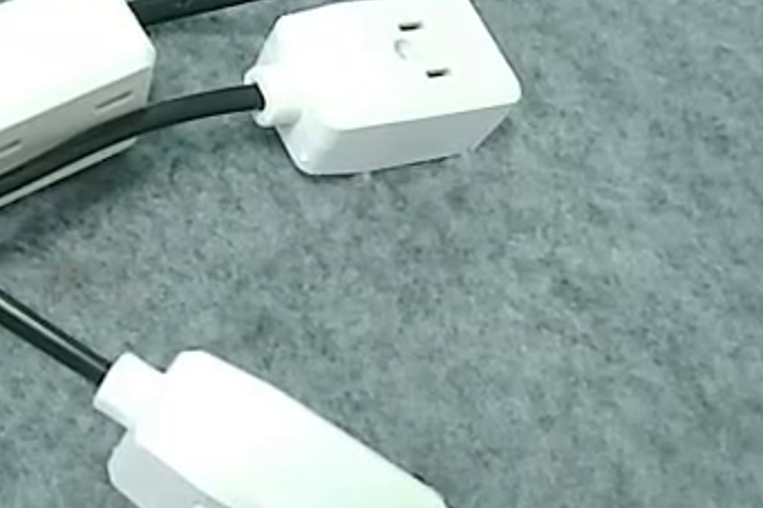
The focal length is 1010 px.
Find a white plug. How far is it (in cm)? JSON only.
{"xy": [388, 81], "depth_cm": 19.7}
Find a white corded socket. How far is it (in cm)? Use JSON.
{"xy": [1, 83], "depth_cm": 16.3}
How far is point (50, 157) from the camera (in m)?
0.173
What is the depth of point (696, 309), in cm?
23.2
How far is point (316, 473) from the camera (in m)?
0.155
